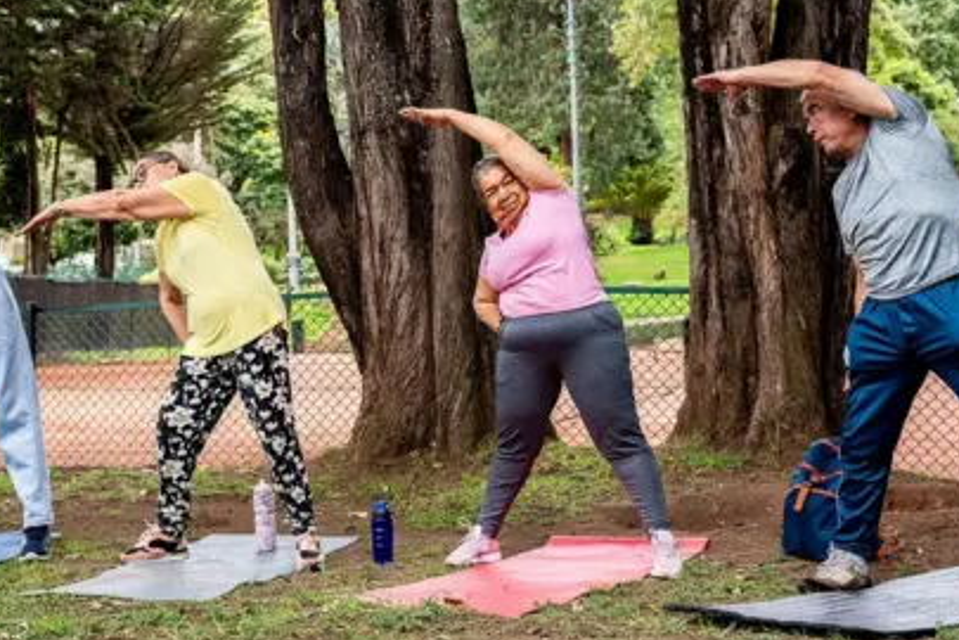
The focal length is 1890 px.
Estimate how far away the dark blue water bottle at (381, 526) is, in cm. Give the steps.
Opposite edges: (380, 495), (383, 565)
Actual size: about 28.8 cm
Apparent size = sqrt((383 - 380)^2 + (565 - 495)^2) = 70 px
Depth = focal length * actual size / apparent size = 1890 * 28.8 / 70 = 777.6 cm
